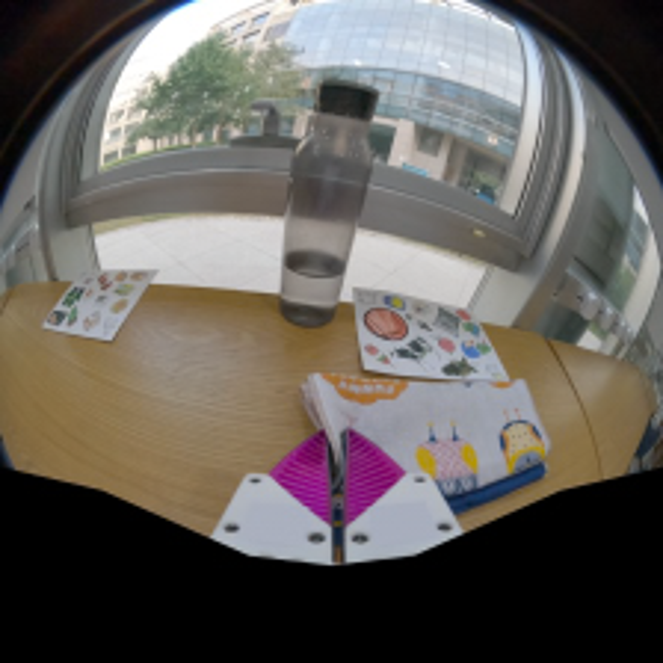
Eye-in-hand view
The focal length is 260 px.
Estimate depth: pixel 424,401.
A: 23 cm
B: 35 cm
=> A
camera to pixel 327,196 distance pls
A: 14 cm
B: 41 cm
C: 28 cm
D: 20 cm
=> D
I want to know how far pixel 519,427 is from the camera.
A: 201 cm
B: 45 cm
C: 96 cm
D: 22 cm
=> D
